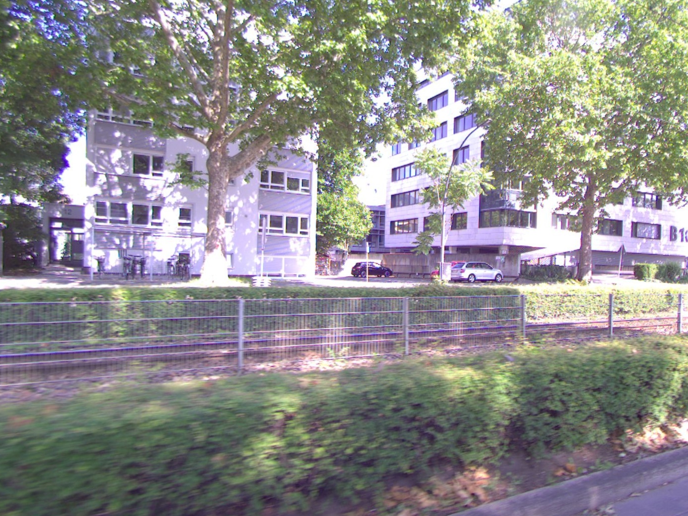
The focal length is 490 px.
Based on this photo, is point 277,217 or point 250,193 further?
point 277,217

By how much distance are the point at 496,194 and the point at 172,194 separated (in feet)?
94.6

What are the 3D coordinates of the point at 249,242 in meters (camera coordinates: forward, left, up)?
(33.22, 6.22, 0.95)

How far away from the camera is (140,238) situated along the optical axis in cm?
2698

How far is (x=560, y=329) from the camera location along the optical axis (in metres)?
10.6

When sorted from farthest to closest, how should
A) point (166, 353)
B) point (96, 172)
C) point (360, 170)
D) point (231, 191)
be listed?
point (360, 170)
point (231, 191)
point (96, 172)
point (166, 353)

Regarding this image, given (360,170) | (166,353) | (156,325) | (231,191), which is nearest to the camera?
(166,353)

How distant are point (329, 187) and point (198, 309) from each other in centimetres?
3903

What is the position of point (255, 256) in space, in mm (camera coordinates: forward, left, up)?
(33557, 5877, 108)

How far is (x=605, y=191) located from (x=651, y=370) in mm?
27393

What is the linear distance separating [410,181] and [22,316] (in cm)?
5327

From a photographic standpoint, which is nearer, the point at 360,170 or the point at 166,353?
the point at 166,353

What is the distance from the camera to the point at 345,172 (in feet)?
172

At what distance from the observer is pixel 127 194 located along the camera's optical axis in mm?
29986

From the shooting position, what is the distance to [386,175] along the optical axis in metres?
64.3

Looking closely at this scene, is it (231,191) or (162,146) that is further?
(231,191)

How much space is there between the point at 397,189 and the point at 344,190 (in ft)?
46.1

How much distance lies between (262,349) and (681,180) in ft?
107

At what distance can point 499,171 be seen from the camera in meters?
35.1

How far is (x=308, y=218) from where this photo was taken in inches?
1380

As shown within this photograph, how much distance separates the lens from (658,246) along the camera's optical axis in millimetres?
54362

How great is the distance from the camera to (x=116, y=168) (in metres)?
29.8

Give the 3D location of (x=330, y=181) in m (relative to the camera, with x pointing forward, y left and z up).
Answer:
(51.88, 1.42, 7.74)
